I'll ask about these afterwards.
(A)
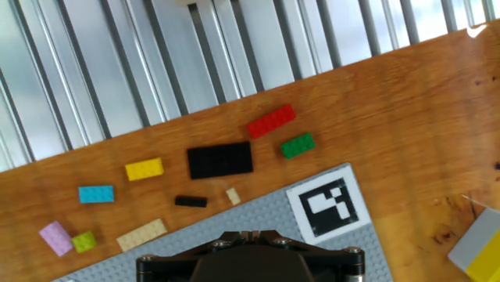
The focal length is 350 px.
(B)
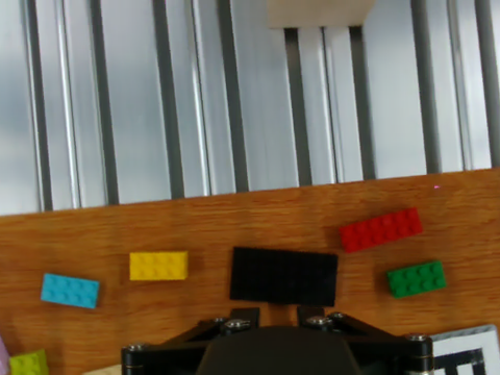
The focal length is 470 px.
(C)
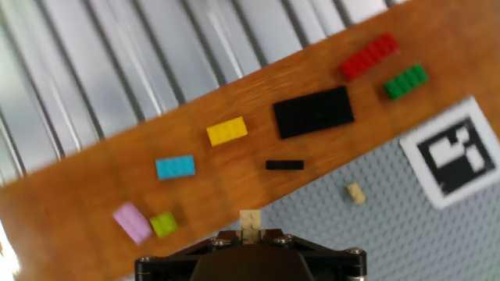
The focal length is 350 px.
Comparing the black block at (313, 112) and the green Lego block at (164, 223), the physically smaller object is the green Lego block.
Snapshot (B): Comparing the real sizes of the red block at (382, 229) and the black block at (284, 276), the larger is the black block.
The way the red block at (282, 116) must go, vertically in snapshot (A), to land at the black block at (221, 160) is down.
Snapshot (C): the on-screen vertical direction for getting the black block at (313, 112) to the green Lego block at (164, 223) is down
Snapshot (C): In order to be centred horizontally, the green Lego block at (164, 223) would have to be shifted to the right.
